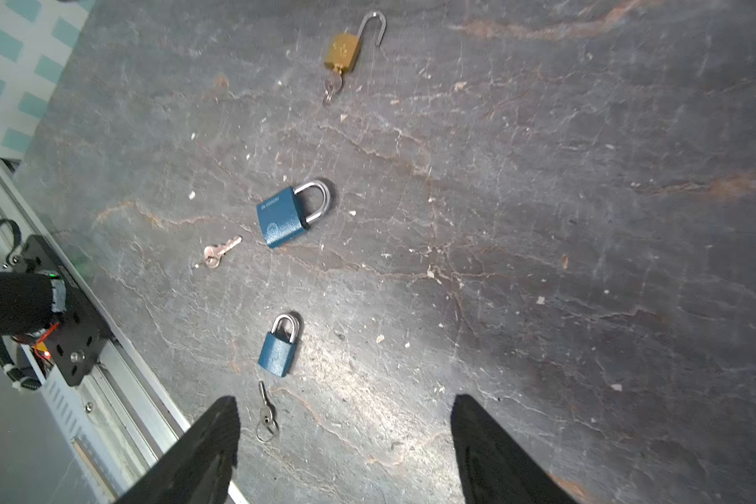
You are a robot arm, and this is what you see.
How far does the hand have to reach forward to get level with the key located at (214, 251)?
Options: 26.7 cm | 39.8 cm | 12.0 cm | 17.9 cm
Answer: 17.9 cm
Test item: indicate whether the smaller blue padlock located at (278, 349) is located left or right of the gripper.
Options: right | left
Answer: left
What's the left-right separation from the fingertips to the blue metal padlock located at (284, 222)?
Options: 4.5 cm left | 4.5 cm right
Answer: 4.5 cm left
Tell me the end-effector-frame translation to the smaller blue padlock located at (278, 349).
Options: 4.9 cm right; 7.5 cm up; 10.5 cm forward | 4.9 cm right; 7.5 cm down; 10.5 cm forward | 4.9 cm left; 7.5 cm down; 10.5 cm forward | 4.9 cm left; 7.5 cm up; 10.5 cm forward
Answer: 4.9 cm left; 7.5 cm down; 10.5 cm forward
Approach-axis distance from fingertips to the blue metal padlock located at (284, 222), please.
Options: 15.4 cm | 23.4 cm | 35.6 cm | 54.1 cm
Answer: 15.4 cm
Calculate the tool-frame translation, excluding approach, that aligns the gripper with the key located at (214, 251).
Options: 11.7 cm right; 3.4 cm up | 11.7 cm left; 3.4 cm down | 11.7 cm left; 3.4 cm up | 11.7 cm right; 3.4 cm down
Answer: 11.7 cm left; 3.4 cm down
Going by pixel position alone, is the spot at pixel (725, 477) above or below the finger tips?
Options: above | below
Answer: below
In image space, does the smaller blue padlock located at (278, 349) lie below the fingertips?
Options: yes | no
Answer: no
